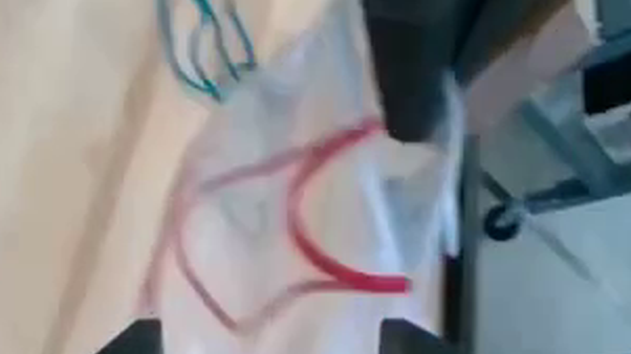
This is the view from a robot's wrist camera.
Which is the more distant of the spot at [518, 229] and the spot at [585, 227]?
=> The spot at [585, 227].
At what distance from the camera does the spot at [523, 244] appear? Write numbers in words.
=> Two hundred forty-five centimetres.
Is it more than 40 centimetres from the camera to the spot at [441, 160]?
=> No.
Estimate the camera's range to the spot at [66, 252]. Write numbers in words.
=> Thirty-two centimetres.
